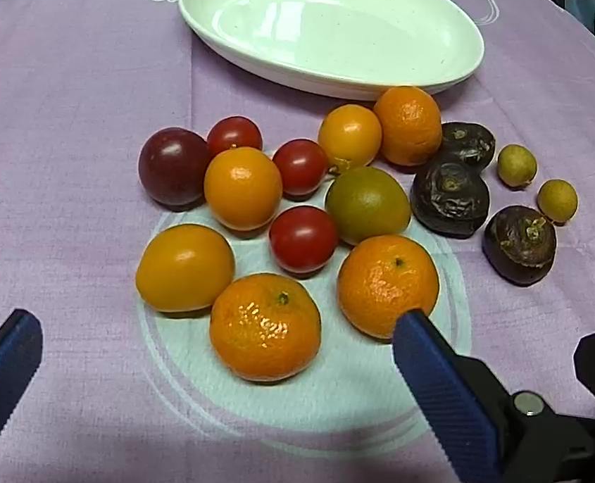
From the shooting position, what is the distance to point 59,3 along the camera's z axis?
0.337 meters

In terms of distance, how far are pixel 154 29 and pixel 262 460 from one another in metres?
0.325

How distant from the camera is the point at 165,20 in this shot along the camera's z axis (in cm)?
32.6

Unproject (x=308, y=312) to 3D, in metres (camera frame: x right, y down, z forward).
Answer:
(0.005, 0.027, 0.163)

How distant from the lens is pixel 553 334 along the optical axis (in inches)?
7.74

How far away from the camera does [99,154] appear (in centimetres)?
23.0

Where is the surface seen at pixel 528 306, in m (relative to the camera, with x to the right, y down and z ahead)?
(0.124, 0.037, 0.206)

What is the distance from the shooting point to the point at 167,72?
28.0 cm

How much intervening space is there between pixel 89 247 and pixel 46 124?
10.7cm

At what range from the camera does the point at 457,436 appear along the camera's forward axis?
8.2 cm

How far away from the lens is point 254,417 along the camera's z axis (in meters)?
0.160

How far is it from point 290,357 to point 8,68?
1.008ft

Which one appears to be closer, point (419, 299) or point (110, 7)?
point (419, 299)

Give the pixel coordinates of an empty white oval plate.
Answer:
(427, 72)

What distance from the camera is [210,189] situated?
0.638ft

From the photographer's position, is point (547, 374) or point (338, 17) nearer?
point (547, 374)

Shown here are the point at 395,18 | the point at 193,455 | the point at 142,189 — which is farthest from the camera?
the point at 395,18

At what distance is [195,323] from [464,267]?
0.138 metres
